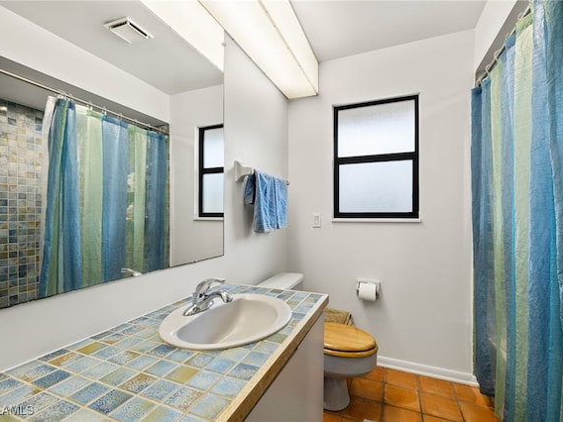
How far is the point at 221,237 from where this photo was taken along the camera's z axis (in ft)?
4.95

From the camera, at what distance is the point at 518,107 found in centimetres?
114

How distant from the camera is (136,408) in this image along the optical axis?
21.2 inches

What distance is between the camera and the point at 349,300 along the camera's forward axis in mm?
2203

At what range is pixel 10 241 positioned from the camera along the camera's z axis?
668 mm

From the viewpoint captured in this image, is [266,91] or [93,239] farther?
[266,91]

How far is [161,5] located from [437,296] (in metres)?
2.30

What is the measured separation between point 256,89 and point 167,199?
3.62ft

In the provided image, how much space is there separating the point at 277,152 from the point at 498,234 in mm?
1509

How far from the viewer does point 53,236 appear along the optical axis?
0.75 metres

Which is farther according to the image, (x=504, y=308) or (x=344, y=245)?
(x=344, y=245)

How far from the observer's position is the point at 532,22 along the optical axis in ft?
3.41

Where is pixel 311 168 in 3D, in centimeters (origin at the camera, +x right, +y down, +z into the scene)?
(25, -35, 233)

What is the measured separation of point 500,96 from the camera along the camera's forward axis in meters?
1.41

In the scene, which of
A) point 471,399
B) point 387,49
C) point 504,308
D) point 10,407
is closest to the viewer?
point 10,407

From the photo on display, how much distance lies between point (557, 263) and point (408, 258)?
1.22m

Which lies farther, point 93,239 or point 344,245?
point 344,245

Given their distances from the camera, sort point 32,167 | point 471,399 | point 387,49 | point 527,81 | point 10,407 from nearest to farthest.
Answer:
point 10,407, point 32,167, point 527,81, point 471,399, point 387,49

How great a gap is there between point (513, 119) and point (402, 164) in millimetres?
933

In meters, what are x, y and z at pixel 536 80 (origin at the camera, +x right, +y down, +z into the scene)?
(0.93, -0.47, 1.00)

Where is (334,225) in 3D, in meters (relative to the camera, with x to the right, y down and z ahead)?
(0.43, 0.12, 2.25)

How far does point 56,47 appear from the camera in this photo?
0.75 m

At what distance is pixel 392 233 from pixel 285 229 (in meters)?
0.85
